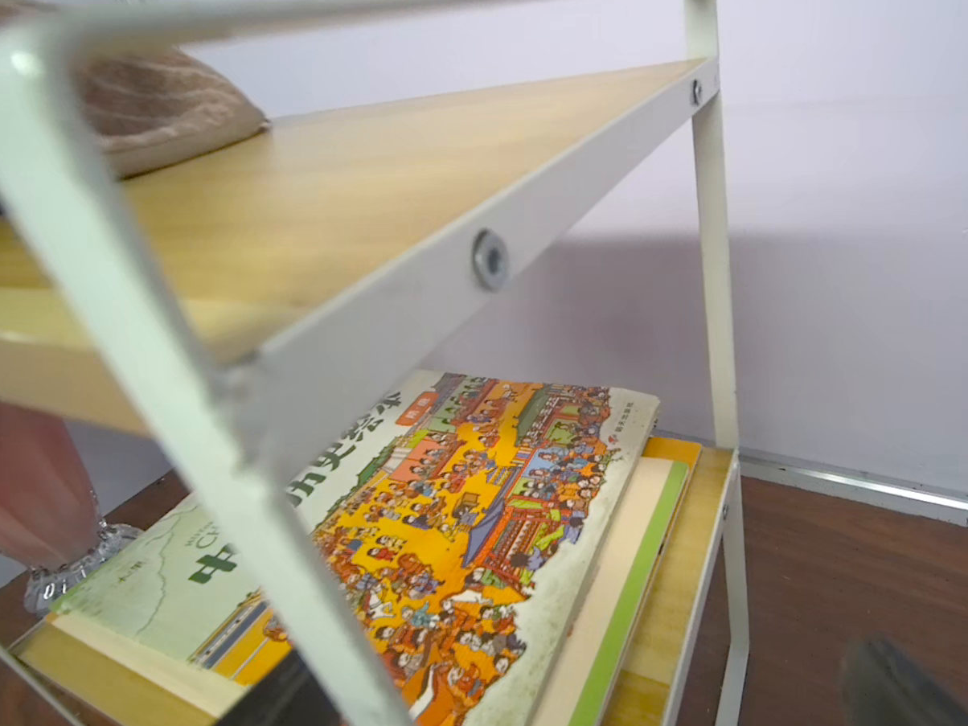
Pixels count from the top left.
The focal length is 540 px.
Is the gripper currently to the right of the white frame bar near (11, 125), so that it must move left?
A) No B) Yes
B) Yes
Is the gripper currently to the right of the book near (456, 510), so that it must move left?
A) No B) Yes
B) Yes
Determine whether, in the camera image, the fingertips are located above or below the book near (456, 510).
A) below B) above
A) below
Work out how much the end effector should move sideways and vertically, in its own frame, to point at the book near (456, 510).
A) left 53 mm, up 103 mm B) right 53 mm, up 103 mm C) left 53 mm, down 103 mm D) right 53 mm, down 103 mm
C) left 53 mm, down 103 mm
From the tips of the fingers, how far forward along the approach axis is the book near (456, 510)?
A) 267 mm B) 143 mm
B) 143 mm
